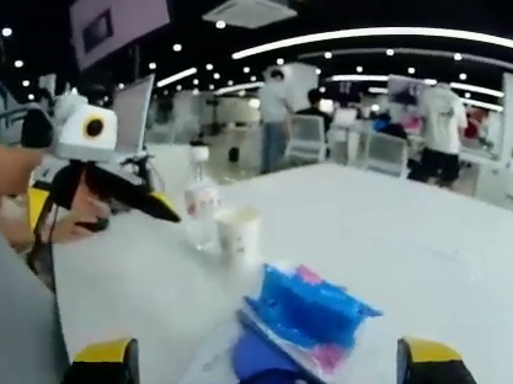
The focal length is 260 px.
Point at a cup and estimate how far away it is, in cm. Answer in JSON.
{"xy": [236, 224], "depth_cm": 36.9}
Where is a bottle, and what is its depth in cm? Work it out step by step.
Position in the image: (201, 196)
Edge pixels: (185, 195), (218, 195)
Size in pixels = 218 - 185 = 33 px
Actual size ~ 5.7 cm
Distance = focal length * actual size / size in pixels = 260 * 5.7 / 33 = 44.9 cm
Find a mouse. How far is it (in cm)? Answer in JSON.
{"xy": [96, 227], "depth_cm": 51.7}
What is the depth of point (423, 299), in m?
0.31
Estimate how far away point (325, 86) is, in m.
3.21
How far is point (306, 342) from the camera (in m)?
0.24
